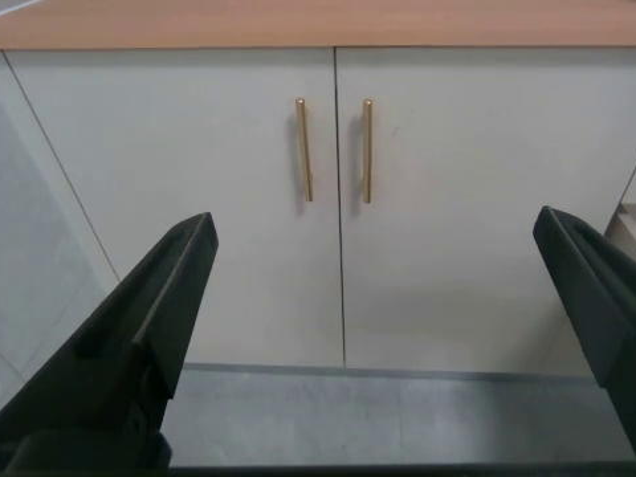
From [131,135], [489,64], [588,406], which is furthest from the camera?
[588,406]

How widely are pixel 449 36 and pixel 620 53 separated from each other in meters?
0.192

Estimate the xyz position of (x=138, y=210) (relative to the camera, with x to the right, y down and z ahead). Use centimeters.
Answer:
(-27.1, -4.3, 67.3)

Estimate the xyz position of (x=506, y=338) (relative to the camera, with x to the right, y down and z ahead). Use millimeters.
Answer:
(359, 190, 795)

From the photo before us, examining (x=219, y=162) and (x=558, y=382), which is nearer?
(x=219, y=162)

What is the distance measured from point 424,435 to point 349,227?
0.516 meters

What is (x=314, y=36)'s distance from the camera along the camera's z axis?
0.475m

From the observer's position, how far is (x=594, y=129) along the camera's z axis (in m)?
0.516

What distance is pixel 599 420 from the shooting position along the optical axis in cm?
86.6

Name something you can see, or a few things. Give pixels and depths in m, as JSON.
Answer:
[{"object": "cabinet doors", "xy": [330, 199], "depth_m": 0.627}]

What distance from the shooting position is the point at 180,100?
54.9 centimetres

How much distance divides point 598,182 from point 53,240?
2.611 feet

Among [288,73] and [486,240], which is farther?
[486,240]

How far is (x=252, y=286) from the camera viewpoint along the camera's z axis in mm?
763

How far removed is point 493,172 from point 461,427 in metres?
0.586

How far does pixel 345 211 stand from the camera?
2.089 ft

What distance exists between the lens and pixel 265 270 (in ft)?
2.407

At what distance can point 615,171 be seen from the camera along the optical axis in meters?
0.550
